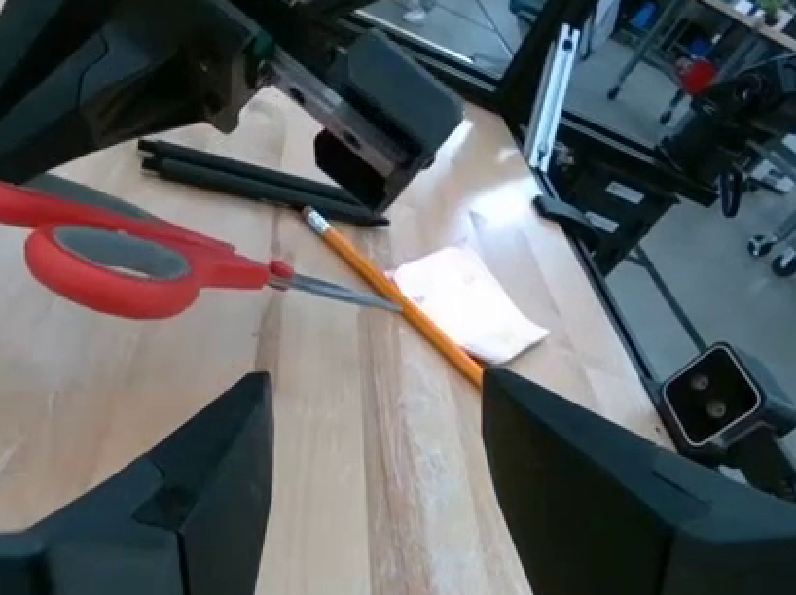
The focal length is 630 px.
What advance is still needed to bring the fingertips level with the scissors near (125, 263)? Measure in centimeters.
Estimated 3.5 cm.
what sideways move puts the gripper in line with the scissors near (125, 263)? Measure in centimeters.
5.2 cm left, more or less.
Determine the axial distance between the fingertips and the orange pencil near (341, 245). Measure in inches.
Looks like 8.7 in.
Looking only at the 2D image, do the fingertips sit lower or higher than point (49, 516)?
In the 2D image, the fingertips appear higher than point (49, 516).
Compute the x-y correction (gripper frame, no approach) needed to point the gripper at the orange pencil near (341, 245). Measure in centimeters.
Shift 0.3 cm right and 4.1 cm down.
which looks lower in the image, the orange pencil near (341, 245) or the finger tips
The finger tips are lower in the image.
